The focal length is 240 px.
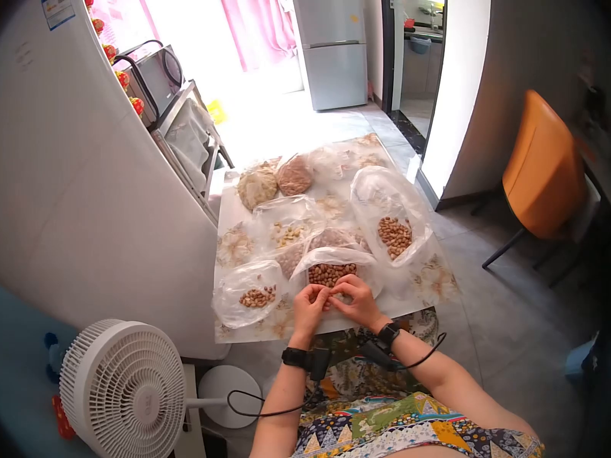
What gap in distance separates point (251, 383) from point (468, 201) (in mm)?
1525

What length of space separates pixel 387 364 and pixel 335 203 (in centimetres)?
44.9

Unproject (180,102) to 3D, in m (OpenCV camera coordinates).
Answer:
(-0.546, -0.557, 0.814)

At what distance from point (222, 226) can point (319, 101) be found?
1.61 meters

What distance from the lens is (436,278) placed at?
20.14 inches

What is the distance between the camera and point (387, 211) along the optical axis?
2.057 feet

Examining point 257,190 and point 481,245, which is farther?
point 481,245

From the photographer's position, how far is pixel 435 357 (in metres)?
0.33

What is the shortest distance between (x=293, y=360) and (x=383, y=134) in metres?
1.67

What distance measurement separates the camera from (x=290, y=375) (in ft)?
1.25

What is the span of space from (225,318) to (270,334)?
11.0cm

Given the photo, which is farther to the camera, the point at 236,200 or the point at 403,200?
the point at 236,200

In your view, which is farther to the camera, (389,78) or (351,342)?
(389,78)

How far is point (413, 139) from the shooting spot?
160.5 cm

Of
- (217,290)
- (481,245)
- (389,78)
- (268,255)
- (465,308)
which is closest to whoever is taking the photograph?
(217,290)

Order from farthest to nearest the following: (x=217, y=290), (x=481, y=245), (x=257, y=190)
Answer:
1. (x=481, y=245)
2. (x=257, y=190)
3. (x=217, y=290)

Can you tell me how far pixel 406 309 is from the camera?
488mm

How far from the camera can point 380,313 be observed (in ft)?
1.52

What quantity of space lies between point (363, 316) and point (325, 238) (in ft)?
0.69

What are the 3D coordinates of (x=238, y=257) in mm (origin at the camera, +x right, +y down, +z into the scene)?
(-182, 78, 617)

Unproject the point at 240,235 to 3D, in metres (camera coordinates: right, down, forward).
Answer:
(-0.191, 0.020, 0.666)

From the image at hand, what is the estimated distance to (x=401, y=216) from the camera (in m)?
0.61

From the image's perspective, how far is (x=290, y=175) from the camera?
699mm
